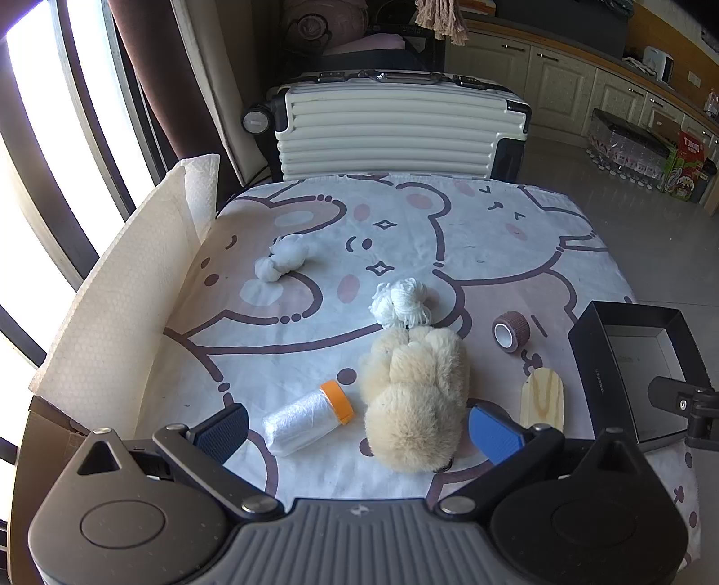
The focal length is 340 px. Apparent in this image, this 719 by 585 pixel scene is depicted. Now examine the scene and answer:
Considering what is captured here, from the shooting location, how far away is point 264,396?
354 millimetres

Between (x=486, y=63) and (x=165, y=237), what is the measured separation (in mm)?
1356

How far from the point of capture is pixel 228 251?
0.504 metres

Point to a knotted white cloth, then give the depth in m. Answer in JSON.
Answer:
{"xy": [281, 259], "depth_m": 0.430}

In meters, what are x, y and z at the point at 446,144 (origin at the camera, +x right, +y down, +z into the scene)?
(0.165, -0.346, 0.546)

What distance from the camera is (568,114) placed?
1.071 m

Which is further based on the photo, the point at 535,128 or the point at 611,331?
the point at 535,128

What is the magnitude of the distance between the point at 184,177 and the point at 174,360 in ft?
0.934

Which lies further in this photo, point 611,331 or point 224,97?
point 224,97

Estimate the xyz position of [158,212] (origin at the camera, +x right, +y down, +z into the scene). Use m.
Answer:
(-0.275, -0.161, 0.384)

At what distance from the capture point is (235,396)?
0.356 meters

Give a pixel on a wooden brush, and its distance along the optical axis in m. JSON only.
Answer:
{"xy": [541, 398], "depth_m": 0.310}

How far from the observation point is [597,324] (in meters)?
0.311

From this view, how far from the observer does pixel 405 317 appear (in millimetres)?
369

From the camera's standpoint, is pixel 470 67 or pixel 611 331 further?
pixel 470 67

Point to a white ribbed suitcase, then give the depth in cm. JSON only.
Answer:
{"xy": [400, 131], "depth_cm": 53.1}

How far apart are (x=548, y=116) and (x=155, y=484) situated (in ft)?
5.579

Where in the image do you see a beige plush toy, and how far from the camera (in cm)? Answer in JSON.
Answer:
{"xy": [415, 396], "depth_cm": 26.2}

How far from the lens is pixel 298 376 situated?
366 mm

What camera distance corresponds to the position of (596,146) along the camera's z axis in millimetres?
1046

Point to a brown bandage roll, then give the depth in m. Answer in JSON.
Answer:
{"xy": [510, 331], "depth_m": 0.345}

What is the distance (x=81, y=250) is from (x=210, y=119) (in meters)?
0.311

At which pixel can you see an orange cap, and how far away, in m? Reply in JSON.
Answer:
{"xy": [338, 402], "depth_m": 0.304}
